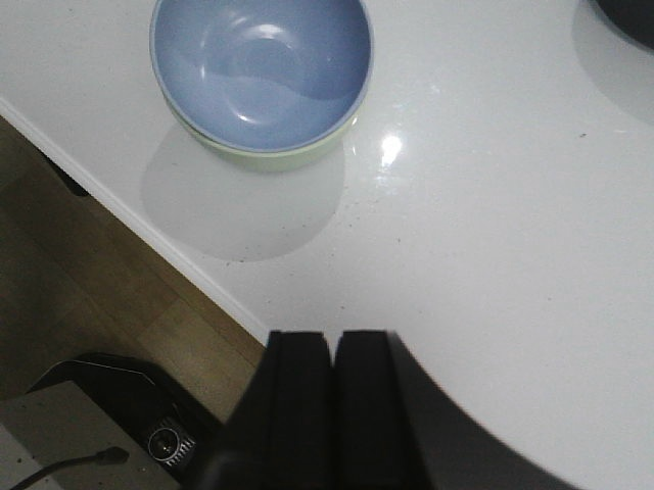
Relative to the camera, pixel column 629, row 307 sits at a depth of 33.4 cm.
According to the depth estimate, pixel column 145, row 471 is 79.4 cm from the camera.
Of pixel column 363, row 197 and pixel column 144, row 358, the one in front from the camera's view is pixel column 363, row 197.
